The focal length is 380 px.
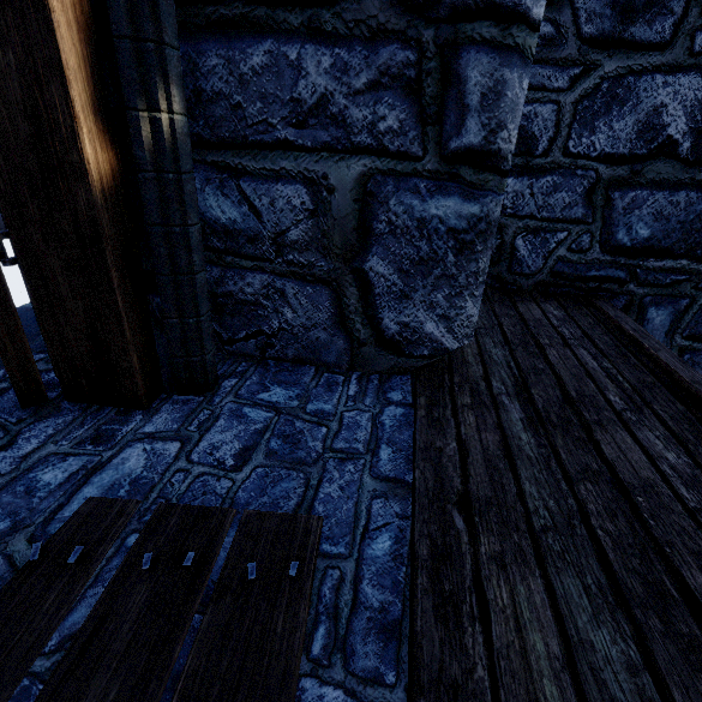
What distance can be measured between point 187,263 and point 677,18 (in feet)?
10.9

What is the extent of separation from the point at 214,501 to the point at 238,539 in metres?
0.18

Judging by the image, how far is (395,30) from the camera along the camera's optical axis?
132cm

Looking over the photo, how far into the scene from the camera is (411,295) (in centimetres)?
176

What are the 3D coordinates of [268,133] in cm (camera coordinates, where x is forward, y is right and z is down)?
(154, -34, -89)

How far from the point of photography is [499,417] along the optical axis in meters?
1.73

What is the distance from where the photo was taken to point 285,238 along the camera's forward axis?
1.73 metres

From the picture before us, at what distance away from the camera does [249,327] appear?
1.98 meters

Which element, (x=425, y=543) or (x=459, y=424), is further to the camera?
(x=459, y=424)

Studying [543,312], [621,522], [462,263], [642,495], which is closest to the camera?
[621,522]

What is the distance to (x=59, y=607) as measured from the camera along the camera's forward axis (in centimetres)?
97

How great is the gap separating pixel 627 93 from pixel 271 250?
107 inches

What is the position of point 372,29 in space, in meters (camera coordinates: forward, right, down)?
(1.33, 0.08, -1.15)

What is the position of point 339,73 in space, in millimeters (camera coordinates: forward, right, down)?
(1406, -44, -1042)

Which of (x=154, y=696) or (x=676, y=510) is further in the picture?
(x=676, y=510)

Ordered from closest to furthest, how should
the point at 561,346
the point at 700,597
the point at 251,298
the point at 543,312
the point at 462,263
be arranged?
the point at 700,597 < the point at 462,263 < the point at 251,298 < the point at 561,346 < the point at 543,312

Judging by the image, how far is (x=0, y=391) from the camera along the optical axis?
170 centimetres

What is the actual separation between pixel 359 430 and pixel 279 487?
421 mm

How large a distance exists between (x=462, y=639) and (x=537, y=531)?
0.43 metres

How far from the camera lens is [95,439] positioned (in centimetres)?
148

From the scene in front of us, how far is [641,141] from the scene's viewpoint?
2635mm

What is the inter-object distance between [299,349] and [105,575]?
1192 millimetres

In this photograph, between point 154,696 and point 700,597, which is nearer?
point 154,696
